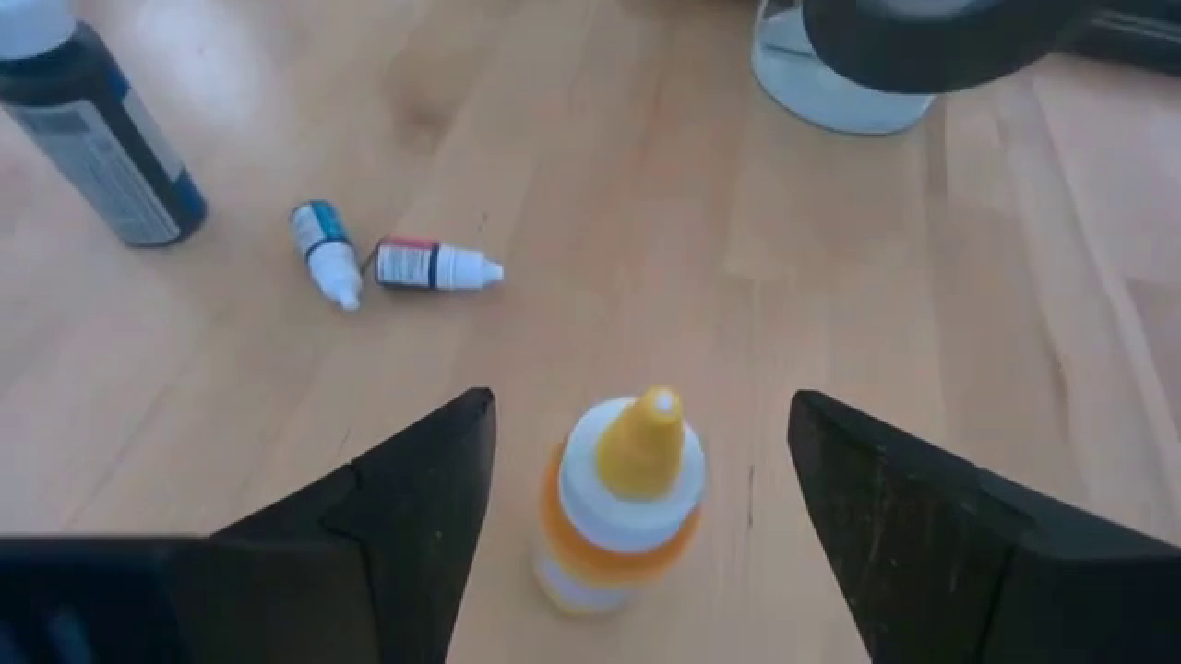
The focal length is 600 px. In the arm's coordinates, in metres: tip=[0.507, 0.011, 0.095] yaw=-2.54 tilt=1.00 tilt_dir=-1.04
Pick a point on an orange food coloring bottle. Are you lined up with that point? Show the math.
Orange food coloring bottle: at (624, 498)
Going straight down, the gripper lands at: (645, 439)
Error right in the picture ≈ -0.002 m
Error up in the picture ≈ -0.006 m
Picture right, in the arm's axes = (cos(yaw), sin(yaw)) = (cos(-2.54), sin(-2.54)) = (-0.824, -0.566)
Picture up, in the arm's axes = (-sin(yaw), cos(yaw)) = (0.566, -0.824)
Move = error right · picture right + error up · picture up = -0.002 · (-0.824, -0.566) + (-0.006) · (0.566, -0.824) = (-0.002, 0.006) m
Target = tip + move = (0.507, 0.011) + (-0.002, 0.006) = (0.505, 0.017) m
Distance to move = √((-0.002)² + 0.006²) = 0.006 m
Lined up (within 0.02 m)? 0.006 < 0.02, so yes
